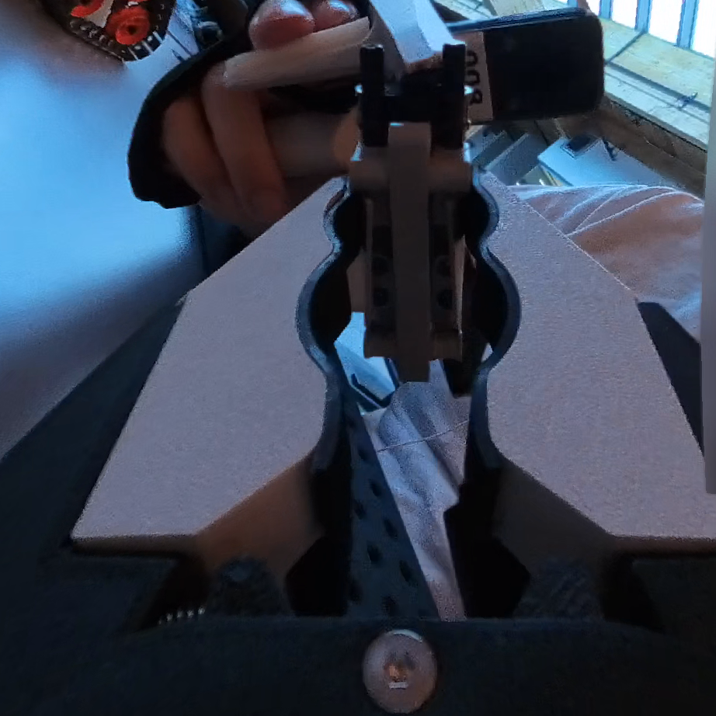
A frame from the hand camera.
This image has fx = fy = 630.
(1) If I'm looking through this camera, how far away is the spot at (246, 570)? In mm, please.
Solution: around 67 mm
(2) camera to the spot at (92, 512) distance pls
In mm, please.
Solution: around 74 mm
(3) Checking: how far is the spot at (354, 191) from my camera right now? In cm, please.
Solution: around 12.1 cm
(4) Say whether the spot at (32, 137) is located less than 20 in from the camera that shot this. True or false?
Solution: true
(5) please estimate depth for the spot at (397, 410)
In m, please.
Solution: around 0.418 m
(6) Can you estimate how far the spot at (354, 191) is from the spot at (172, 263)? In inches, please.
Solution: around 9.5 in
